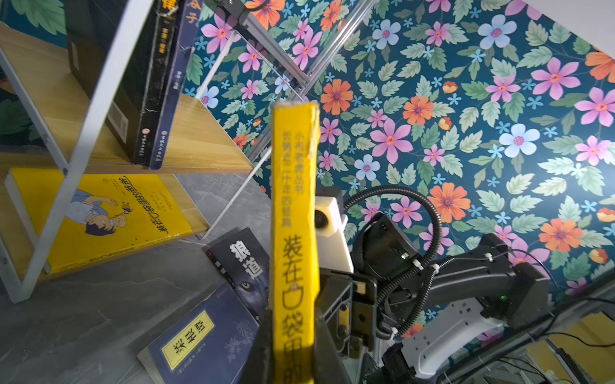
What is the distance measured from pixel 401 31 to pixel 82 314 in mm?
1009

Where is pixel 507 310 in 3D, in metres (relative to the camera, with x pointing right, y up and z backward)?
(0.347, -0.194, -0.426)

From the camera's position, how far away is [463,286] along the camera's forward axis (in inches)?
14.93

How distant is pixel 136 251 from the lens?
14.29 inches

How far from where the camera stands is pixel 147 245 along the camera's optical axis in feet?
1.199

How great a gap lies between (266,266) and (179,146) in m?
0.368

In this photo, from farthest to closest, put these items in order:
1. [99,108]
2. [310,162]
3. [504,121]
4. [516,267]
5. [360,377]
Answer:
[504,121]
[360,377]
[516,267]
[99,108]
[310,162]

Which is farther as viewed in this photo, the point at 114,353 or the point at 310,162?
the point at 114,353

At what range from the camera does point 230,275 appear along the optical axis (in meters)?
0.487

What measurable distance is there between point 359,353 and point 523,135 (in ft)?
2.585

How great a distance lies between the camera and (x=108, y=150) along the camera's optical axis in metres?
0.220

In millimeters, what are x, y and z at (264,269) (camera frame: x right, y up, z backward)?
(-111, -181, -578)

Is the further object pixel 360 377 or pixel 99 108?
pixel 360 377

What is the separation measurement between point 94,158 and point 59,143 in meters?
0.025

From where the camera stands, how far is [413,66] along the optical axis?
775 mm

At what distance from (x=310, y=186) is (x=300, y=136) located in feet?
0.048

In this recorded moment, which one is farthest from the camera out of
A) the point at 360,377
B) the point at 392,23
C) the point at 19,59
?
the point at 392,23

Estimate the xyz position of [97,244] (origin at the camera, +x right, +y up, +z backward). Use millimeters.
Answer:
(-292, -68, -306)

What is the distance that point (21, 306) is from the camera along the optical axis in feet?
0.814

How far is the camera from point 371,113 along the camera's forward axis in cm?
83.0

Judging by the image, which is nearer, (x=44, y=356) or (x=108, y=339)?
(x=44, y=356)

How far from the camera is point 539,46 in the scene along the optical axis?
665 mm

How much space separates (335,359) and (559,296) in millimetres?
958
